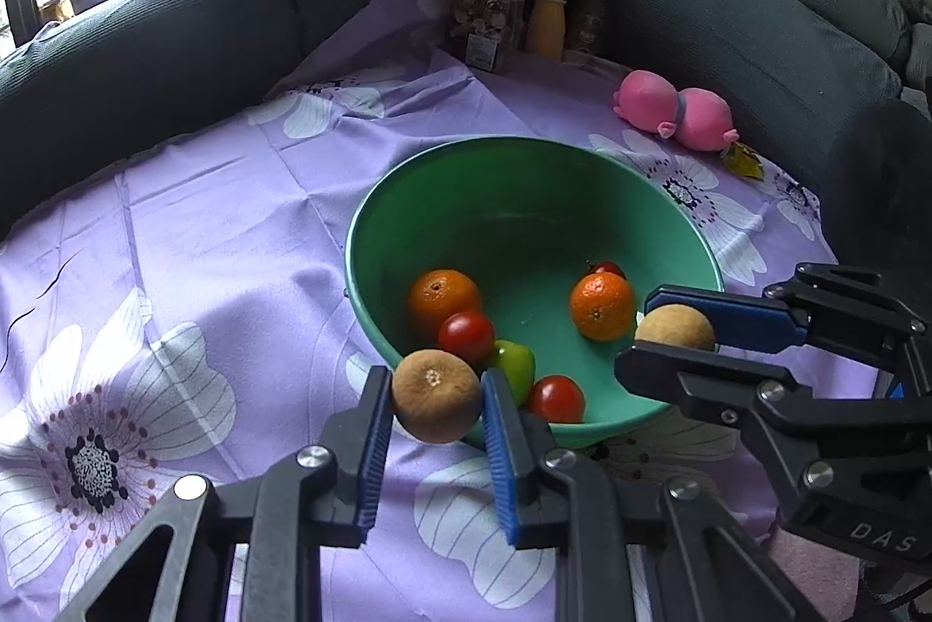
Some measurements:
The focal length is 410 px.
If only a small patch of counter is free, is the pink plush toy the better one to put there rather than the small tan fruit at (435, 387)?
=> No.
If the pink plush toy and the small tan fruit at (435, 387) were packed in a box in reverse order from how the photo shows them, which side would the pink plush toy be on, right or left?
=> Left.
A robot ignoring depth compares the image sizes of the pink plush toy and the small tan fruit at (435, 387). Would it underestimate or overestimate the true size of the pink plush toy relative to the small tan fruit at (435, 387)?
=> Underestimate.
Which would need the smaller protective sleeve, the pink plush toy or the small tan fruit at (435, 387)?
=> The small tan fruit.
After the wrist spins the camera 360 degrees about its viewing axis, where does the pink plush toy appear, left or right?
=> Right.
